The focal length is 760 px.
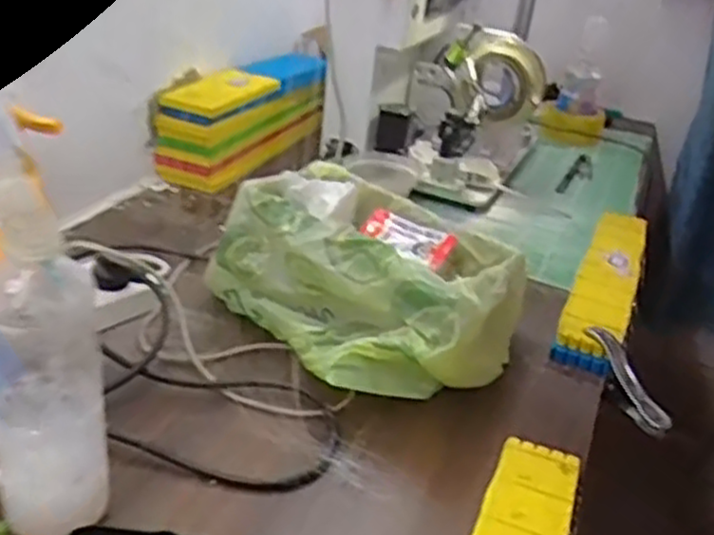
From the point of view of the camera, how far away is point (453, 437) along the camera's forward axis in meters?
0.597

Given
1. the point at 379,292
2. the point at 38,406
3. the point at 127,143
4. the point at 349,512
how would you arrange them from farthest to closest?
the point at 127,143, the point at 379,292, the point at 349,512, the point at 38,406

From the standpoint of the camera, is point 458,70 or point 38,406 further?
point 458,70

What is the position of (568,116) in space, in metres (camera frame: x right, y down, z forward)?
(0.357, -0.256, 1.281)

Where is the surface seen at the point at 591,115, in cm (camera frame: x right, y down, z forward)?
(39.2, -25.5, 126.7)

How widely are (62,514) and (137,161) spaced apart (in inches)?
22.11

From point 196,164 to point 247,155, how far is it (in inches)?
3.24

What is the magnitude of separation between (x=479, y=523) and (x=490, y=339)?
0.188 meters

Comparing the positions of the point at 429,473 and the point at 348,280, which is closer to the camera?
the point at 429,473

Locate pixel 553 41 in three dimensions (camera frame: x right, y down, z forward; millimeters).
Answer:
(326, -376, 1257)

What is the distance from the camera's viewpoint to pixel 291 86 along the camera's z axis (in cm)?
108.1

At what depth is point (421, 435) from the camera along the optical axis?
593 mm

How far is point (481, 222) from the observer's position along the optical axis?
0.962 metres

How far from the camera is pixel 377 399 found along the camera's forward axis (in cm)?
61.7

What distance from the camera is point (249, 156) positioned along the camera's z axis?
3.348 feet

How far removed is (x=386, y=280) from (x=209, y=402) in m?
0.173

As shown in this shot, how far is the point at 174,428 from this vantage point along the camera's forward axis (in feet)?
1.844

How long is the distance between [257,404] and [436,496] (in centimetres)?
15.6

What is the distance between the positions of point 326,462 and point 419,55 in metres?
0.706

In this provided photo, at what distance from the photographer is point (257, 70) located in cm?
106.0

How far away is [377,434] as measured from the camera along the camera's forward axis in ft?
1.923

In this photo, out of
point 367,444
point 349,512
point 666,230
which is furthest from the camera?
point 666,230
